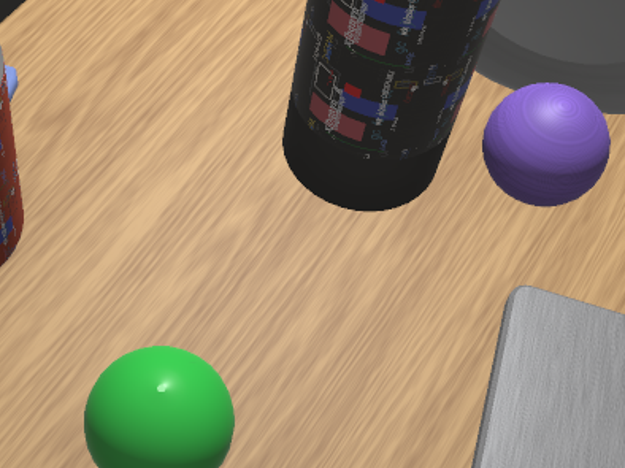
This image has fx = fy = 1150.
Which one is closer up, pixel (x=398, y=57) or pixel (x=294, y=3)? Return JSON. -> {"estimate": "pixel (x=398, y=57)"}
What's the depth to the ball @ (x=159, y=422) in millimeters? Return JSON. -> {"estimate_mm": 406}
How far into the scene is pixel (x=538, y=76), counting from the camera in millimeters? Return JSON. -> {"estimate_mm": 577}
Where along the depth axis is pixel (x=617, y=67), counting from the camera in millimeters? Return JSON. -> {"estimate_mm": 599}
How distant is the ball @ (x=159, y=422) from pixel (x=538, y=76) in millimeters? Return JSON. -> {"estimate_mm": 279}
Tell me how far into the scene pixel (x=340, y=10) sits, measured from the camera. Report lengths in millimeters. Return JSON. -> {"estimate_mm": 442}
